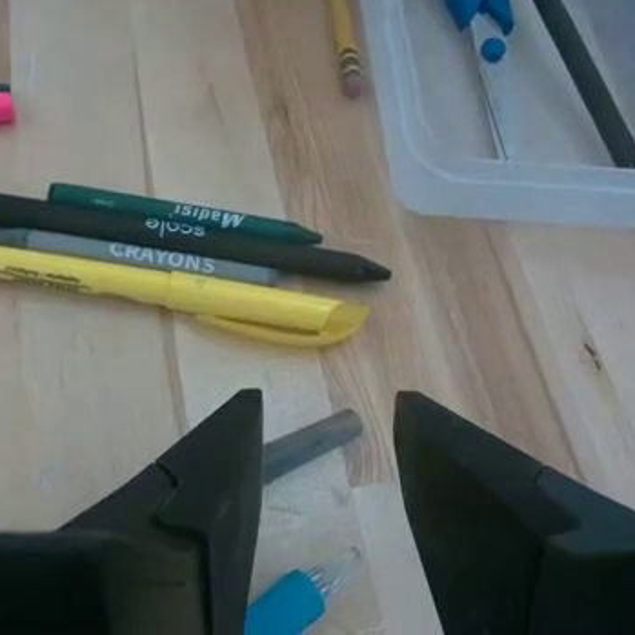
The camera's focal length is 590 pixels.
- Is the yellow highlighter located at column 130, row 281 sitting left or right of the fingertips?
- left
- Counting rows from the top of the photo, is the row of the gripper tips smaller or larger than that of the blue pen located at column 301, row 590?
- The row number is smaller for the gripper tips.
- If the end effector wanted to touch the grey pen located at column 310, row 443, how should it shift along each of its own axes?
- In the gripper's frame, the offset from the fingertips to the grey pen located at column 310, row 443 is 0.001 m to the left, 0.040 m down and 0.051 m forward.
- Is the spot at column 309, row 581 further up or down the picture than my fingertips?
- In the picture, the spot at column 309, row 581 appears further down.
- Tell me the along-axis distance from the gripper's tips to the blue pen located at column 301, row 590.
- 0.019 m along the approach axis.
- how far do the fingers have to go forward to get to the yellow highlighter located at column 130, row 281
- Something like 0.070 m.
